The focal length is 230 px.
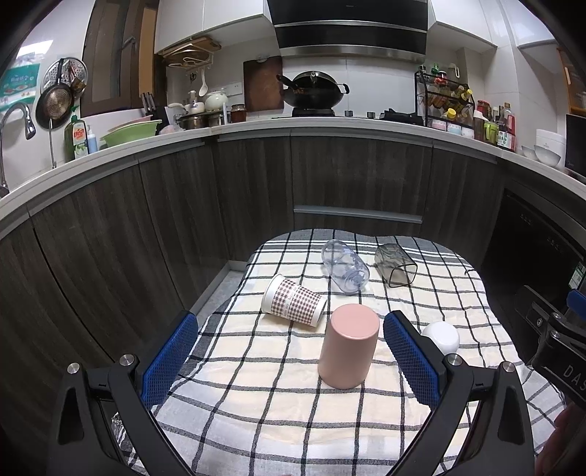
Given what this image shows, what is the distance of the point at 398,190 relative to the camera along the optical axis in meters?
0.84

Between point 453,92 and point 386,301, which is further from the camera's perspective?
point 453,92

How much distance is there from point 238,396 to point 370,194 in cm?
86.8

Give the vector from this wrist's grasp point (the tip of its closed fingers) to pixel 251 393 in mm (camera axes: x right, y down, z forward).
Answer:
(-52, 160, 123)

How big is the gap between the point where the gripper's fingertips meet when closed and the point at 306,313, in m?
0.22

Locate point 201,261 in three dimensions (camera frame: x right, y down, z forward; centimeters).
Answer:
(-41.3, 5.9, 98.9)

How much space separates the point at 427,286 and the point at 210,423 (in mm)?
473

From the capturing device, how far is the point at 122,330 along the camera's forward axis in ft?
1.76

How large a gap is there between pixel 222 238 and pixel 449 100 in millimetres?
1534

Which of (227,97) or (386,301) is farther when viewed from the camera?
(227,97)

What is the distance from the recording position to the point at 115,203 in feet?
1.63

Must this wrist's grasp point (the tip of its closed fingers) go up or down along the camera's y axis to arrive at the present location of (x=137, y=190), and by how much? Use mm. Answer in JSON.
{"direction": "up", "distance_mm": 219}

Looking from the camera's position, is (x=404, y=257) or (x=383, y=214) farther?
(x=383, y=214)

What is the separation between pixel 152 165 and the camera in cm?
62.1

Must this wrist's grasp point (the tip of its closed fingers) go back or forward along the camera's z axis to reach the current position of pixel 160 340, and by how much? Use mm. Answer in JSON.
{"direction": "back", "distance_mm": 54}

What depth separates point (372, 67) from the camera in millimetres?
983

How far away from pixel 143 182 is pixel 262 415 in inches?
28.14

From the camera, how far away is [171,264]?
78.6 centimetres

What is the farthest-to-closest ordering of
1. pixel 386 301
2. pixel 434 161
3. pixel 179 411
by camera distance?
pixel 434 161
pixel 386 301
pixel 179 411

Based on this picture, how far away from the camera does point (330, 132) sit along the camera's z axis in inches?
31.21

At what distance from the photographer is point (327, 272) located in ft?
1.61

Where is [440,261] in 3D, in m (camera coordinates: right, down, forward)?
(0.391, 0.035, 0.494)

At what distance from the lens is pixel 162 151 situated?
0.65 meters

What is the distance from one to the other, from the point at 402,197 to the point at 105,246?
1.09 metres

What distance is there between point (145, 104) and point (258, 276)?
4.119ft

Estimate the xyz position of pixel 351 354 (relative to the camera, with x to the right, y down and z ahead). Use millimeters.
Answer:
(67, 118, 223)

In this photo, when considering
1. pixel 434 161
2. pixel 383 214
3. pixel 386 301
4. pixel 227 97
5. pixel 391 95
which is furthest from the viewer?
pixel 227 97
